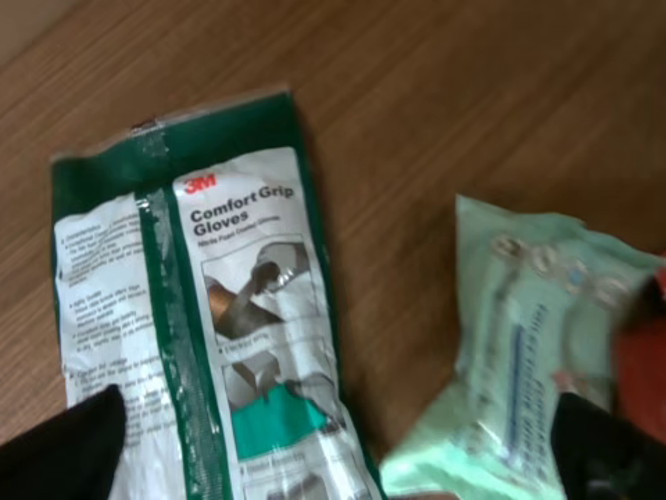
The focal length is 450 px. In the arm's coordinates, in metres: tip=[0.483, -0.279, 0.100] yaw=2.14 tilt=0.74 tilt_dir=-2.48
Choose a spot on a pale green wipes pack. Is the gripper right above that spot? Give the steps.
Pale green wipes pack: pixel (537, 361)
Where the gripper would land: (359, 403)
Offset right in the image: about 0.067 m
Offset up in the image: about 0.015 m
Image right, in the arm's axes = (cos(yaw), sin(yaw)) = (cos(2.14), sin(2.14)) = (-0.539, 0.842)
Image up, in the arm's axes = (-sin(yaw), cos(yaw)) = (-0.842, -0.539)
Move = offset right * image right + offset up * image up = 0.067 * (-0.539, 0.842) + 0.015 * (-0.842, -0.539) = (-0.049, 0.048) m
New position = tip + move = (0.483, -0.279) + (-0.049, 0.048) = (0.434, -0.231) m
Length of the move = sqrt((-0.049)^2 + 0.048^2) = 0.069 m
Lined up (within 0.02 m)? 0.069 >= 0.02, so no
